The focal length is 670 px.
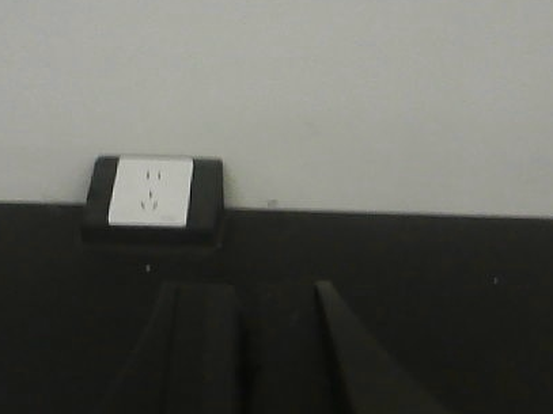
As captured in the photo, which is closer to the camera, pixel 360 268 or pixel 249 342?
pixel 249 342

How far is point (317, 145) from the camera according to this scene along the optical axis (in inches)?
29.81

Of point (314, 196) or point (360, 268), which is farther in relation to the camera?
point (314, 196)

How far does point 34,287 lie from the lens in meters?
0.662

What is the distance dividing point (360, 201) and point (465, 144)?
133 mm

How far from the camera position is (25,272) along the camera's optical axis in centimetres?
68.3

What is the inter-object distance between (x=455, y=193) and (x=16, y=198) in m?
0.522

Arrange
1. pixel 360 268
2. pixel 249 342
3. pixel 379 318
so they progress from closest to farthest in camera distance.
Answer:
pixel 249 342, pixel 379 318, pixel 360 268

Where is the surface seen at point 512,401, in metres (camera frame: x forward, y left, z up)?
(0.550, -0.183, -0.150)

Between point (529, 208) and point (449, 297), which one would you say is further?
point (529, 208)

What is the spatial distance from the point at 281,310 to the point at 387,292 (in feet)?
1.869

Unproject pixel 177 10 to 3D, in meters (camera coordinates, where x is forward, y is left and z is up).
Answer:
(0.687, 0.104, 0.207)

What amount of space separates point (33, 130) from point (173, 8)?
8.89 inches

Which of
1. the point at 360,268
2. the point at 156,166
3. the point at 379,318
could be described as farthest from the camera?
the point at 156,166

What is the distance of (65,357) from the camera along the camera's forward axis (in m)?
0.581

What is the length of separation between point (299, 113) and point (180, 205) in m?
0.167

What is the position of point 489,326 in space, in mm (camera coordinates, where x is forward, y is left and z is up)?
(624, -190, -106)

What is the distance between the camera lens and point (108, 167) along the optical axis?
0.759 metres

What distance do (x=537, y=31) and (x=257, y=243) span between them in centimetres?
36.0

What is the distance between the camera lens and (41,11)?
27.37 inches

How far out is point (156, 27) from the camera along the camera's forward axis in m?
0.698

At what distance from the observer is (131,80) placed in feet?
2.389

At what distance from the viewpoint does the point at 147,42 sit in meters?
0.706
